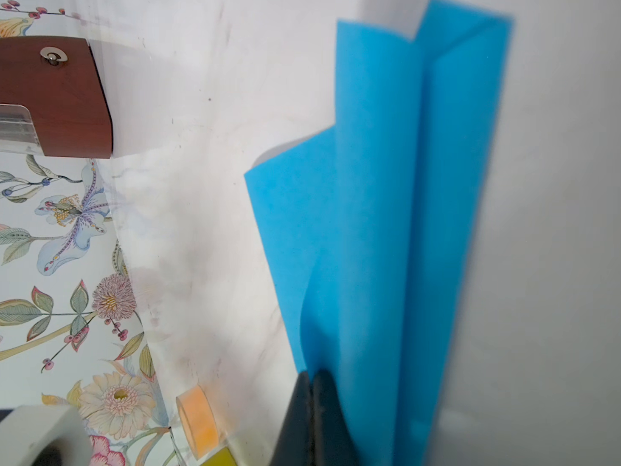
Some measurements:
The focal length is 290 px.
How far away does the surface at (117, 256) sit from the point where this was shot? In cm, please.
Estimated at 60.9 cm.
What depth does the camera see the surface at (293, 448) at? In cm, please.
6.5 cm or so.
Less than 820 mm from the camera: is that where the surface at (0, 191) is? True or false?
True.
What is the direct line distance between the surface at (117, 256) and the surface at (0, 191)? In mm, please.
Roughly 214 mm in a straight line.
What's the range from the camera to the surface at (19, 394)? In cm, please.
It's about 50.2 cm away.
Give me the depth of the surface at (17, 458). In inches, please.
Approximately 3.5 in.
